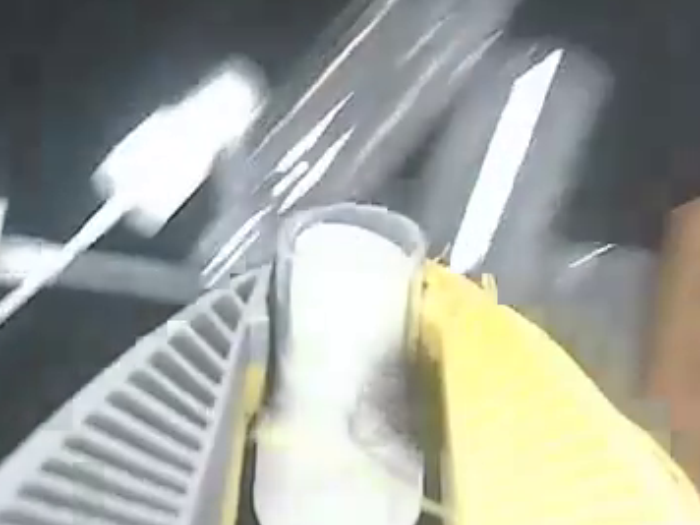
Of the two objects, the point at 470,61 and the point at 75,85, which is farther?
the point at 470,61

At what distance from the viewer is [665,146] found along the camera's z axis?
0.34 metres

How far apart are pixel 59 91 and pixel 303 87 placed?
73 millimetres

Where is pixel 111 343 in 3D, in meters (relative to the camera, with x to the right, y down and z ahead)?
(-0.067, 0.022, 0.259)

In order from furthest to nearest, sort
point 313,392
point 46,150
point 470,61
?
point 470,61, point 46,150, point 313,392

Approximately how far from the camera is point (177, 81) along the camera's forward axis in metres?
0.27

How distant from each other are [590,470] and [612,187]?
0.827ft

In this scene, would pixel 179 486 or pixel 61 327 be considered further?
pixel 61 327

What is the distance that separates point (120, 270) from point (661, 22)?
0.23 metres

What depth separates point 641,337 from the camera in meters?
0.33

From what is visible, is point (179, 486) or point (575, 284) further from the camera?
point (575, 284)

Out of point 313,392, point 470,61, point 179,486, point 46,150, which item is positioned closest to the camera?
point 179,486

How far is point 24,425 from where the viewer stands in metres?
0.25

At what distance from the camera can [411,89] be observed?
0.969ft

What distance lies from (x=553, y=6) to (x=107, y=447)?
0.27 meters

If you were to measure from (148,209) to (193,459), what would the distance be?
0.17 metres

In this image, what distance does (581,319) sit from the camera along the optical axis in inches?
12.72

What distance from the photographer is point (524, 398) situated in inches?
4.15

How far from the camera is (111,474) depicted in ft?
0.31

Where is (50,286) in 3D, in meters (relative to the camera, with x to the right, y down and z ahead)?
(-0.082, 0.006, 0.252)

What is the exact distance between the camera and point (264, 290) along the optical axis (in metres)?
0.13

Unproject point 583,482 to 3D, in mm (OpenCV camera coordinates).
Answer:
(23, 22, 91)
